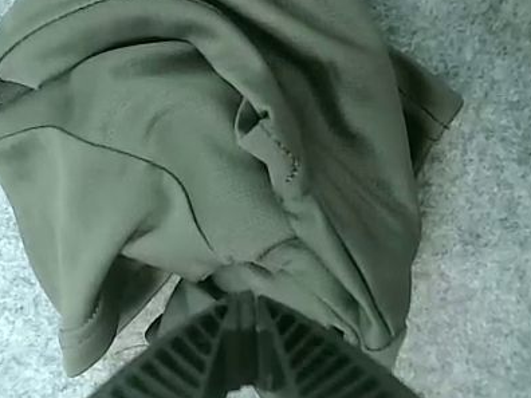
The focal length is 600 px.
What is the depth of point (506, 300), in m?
0.237
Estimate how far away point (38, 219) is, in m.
0.237
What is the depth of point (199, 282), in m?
0.194
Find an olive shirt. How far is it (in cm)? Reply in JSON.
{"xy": [199, 140], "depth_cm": 18.4}
